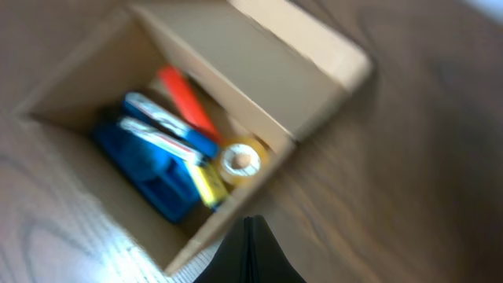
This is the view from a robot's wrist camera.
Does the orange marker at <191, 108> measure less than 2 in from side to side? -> Yes.
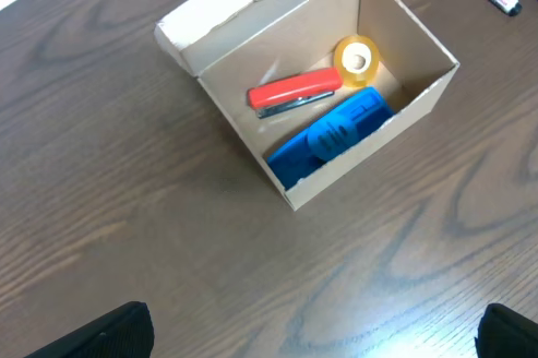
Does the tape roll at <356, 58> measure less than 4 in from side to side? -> Yes.
